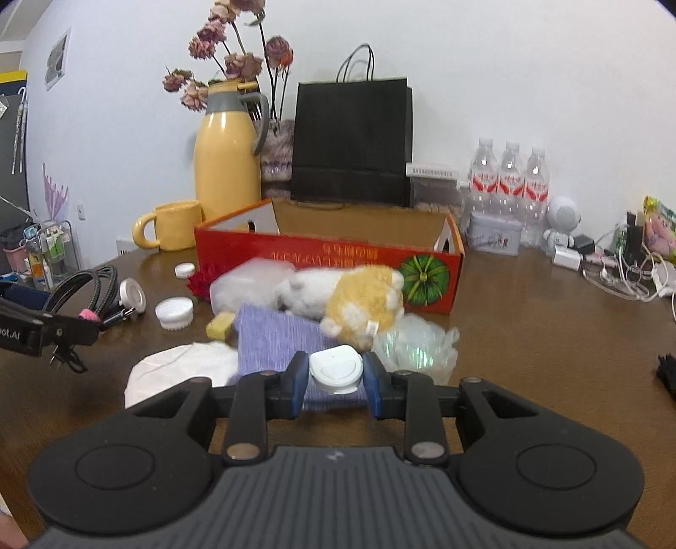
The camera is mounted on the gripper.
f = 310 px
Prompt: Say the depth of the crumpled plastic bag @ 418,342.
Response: 18.8 centimeters

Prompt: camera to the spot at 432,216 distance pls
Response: 50.2 centimeters

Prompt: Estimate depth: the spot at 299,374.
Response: 10.6 centimeters

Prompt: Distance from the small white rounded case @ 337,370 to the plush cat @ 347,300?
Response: 10.1 centimeters

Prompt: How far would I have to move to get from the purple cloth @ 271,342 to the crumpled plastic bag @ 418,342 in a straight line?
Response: 11.3 centimeters

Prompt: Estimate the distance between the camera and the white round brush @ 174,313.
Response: 28.4 centimeters

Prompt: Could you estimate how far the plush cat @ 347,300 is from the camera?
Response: 23.4 centimeters

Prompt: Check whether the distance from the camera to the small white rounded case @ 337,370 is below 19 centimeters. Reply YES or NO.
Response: YES

